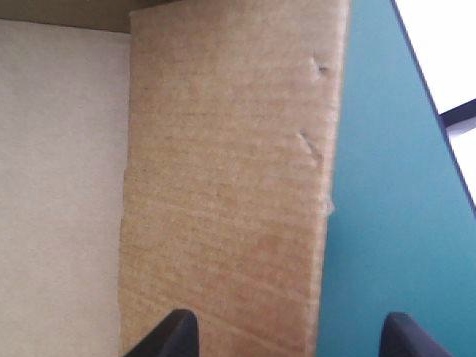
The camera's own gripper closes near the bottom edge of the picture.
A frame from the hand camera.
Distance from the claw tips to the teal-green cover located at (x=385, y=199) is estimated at 9.9 cm.
